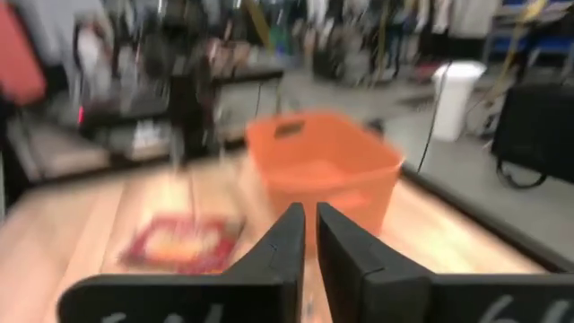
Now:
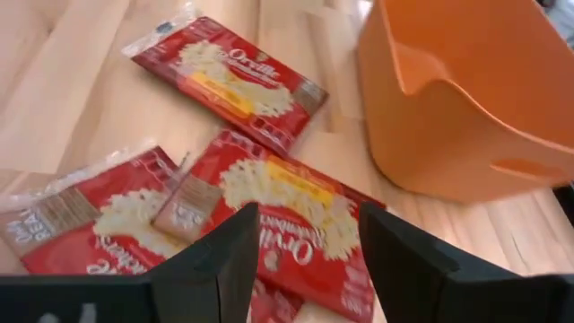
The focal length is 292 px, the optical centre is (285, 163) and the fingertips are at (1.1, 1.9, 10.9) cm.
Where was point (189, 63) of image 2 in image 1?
[150, 245]
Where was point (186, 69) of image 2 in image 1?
[149, 249]
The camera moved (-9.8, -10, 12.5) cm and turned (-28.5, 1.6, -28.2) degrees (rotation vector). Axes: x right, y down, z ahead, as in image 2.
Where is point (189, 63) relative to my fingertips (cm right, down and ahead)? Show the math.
Match in image 1: (150, 245)
Lens distortion: small
Without the rotation = (150, 245) rotated by (28.5, -1.6, 28.2) degrees = (147, 22)
Disparity in x = 147 − 189 = -42 px
Pixels from centre = 147 − 285 = -138 px
Depth = (focal length × move right − pixels from centre × move ahead) ÷ disparity = (292 × (-9.8) − (-138) × 12.5) ÷ (-42) = (-2861.6 − (-1725)) ÷ (-42) = -1136.6 ÷ (-42) = 27.1 cm
Right of the camera = (x − centre x) × depth ÷ focal length = (189 − 285) × 27.1 ÷ 292 = -8.9 cm
Down from the camera = (y − centre y) × depth ÷ focal length = (63 − 163) × 27.1 ÷ 292 = -9.3 cm
From the fingertips = (right, down, depth) − fingertips = (-8.9, -9.3, 27.1) − (1.1, 1.9, 10.9) = (-10.0, -11.2, 16.2) cm
Between the fingers? no
